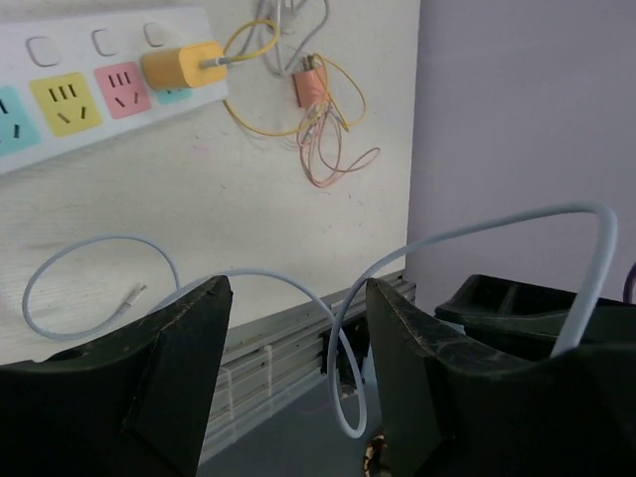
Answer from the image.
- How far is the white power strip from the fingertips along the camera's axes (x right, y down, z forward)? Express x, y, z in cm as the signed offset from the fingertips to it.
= [-14.6, -11.5, 9.9]
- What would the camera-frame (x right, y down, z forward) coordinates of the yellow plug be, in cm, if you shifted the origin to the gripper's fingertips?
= [-8.8, -13.7, 11.9]
